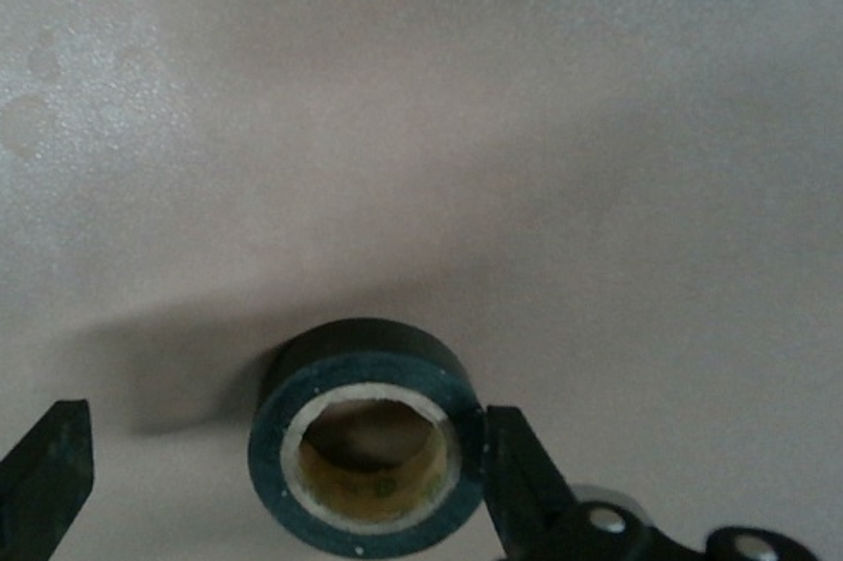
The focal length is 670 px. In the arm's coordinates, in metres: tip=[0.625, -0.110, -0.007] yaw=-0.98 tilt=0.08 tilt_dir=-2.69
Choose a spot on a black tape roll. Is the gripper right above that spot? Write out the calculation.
Black tape roll: at (375, 505)
Where the gripper would land: (286, 447)
Gap right in the image ≈ 0.021 m
Gap up in the image ≈ -0.008 m
Image right, in the arm's axes = (cos(yaw), sin(yaw)) = (cos(-0.98), sin(-0.98)) = (0.557, -0.830)
Image up, in the arm's axes = (-sin(yaw), cos(yaw)) = (0.830, 0.557)
Move = gap right × image right + gap up × image up = 0.021 × (0.557, -0.830) + (-0.008) × (0.830, 0.557) = (0.005, -0.022) m
Goal = tip + move = (0.625, -0.110) + (0.005, -0.022) = (0.630, -0.132) m
Distance to move = √(0.005² + (-0.022)²) = 0.023 m
Lined up (within 0.02 m)? 0.023 ≥ 0.02, so no
